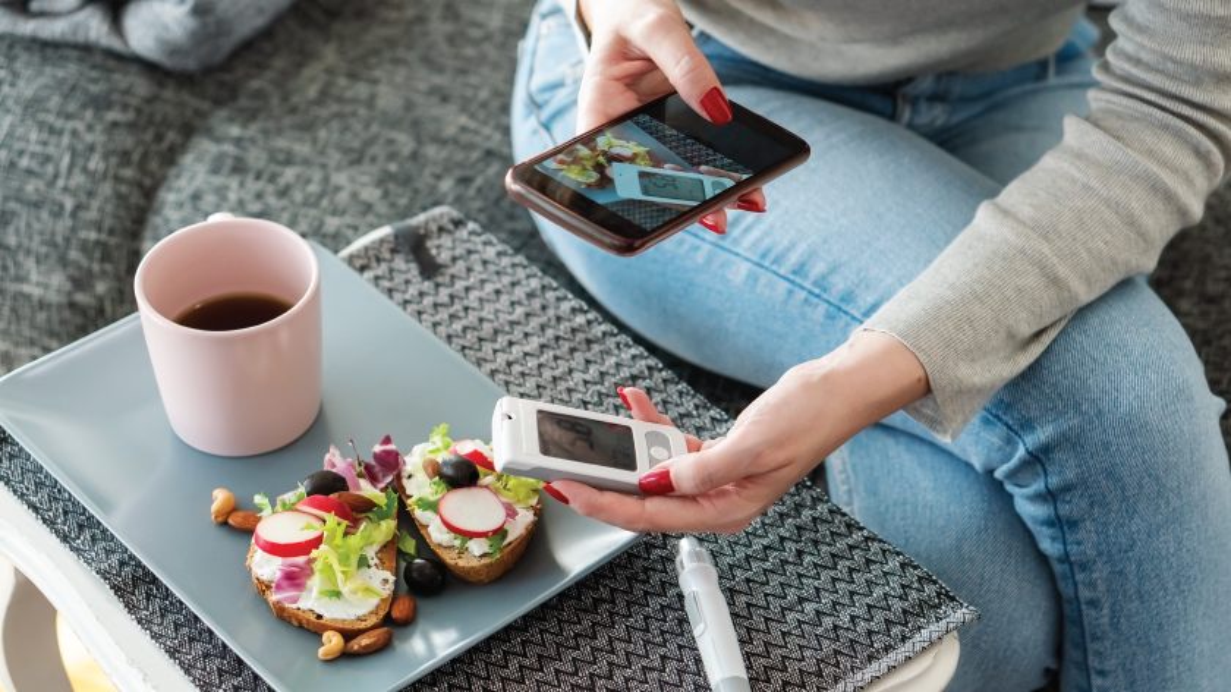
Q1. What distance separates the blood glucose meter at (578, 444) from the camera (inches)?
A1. Approximately 27.4 inches

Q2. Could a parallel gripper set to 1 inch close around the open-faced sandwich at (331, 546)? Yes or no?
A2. No

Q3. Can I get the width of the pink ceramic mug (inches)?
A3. Approximately 3.1 inches

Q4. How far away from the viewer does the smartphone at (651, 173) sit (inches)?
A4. Approximately 29.4 inches

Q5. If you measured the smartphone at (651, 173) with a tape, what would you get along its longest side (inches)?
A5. Approximately 5.5 inches

